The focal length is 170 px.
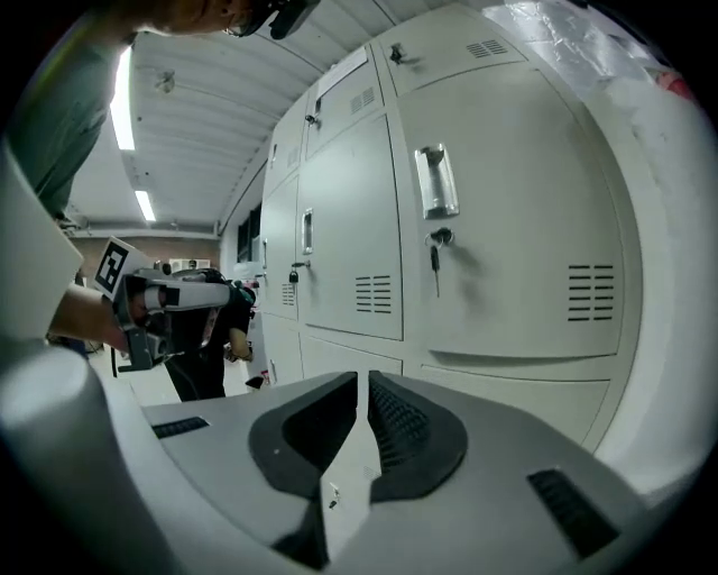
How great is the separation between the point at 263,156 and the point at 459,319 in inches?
103.43

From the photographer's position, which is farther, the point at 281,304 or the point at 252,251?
the point at 252,251

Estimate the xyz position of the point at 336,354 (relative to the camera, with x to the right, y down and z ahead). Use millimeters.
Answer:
(-51, 135, 338)

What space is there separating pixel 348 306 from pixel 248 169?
115.70 inches

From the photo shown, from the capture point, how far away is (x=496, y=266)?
15.8 cm

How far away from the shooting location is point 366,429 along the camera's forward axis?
29.5 centimetres

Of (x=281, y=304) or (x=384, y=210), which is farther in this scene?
(x=281, y=304)

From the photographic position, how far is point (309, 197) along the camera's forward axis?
379 mm

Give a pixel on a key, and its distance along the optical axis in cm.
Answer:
(434, 257), 16.2 cm

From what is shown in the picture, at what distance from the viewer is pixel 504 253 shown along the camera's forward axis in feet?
0.500

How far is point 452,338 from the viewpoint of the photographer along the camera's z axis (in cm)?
18.6

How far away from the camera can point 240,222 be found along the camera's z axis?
322.6cm

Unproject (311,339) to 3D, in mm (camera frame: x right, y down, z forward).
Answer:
(-119, 122, 392)

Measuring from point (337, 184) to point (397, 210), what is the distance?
0.161 m

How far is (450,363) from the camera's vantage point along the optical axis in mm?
201

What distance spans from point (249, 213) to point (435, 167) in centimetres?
372.0

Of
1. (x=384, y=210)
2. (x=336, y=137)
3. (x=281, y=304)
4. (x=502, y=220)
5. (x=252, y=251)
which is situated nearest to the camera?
(x=502, y=220)

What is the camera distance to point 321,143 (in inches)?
13.90
